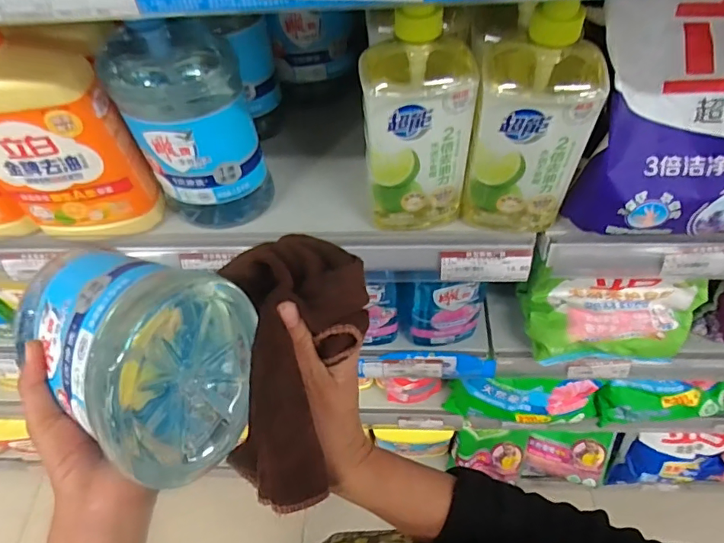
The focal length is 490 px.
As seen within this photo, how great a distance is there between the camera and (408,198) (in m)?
0.47

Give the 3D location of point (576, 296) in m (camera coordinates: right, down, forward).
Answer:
(0.292, 0.034, 0.665)

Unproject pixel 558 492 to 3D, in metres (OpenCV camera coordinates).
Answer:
(0.511, 0.575, 1.272)

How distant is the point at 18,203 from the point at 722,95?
25.28 inches

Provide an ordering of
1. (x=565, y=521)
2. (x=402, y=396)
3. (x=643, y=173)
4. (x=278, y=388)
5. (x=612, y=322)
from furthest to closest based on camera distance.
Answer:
(x=402, y=396)
(x=612, y=322)
(x=643, y=173)
(x=565, y=521)
(x=278, y=388)

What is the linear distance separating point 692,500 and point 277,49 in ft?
4.50

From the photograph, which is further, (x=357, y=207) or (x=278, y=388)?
(x=357, y=207)

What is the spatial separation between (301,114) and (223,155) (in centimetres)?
18.8

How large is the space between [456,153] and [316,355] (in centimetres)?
23.2

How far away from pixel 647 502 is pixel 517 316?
0.81 meters

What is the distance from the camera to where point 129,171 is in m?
0.47

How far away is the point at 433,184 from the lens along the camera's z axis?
1.489 feet

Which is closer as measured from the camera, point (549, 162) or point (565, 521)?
point (565, 521)

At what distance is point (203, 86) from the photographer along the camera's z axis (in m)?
0.42

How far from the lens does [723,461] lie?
114.8 cm

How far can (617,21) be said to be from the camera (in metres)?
0.37

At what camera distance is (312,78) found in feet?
1.98

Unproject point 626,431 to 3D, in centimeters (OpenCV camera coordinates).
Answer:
(57.9, 35.0, 107.1)

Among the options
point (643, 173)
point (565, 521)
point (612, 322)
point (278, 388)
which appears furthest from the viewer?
point (612, 322)

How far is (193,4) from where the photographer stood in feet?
0.94

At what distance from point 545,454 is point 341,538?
85.7 cm

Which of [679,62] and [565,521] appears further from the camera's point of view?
[679,62]

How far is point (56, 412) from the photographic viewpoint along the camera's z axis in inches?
12.10
